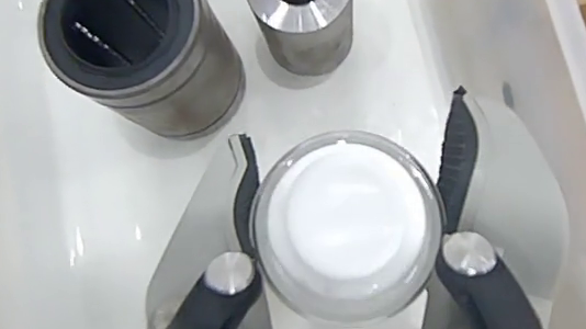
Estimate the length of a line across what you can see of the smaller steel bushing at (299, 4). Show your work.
Real size ≈ 3.6 cm
Edge pixels: (249, 4), (352, 4)
Apparent size = 352 - 249 = 103 px
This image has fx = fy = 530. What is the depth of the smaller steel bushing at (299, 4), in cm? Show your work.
Depth = focal length · real size / apparent size = 530 · 3.6 / 103 = 18.5 cm
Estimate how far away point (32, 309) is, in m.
0.209
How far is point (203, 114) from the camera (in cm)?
20.1
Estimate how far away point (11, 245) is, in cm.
21.4
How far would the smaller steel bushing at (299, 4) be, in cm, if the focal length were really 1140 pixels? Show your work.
Depth = focal length · real size / apparent size = 1140 · 3.6 / 103 = 39.8 cm
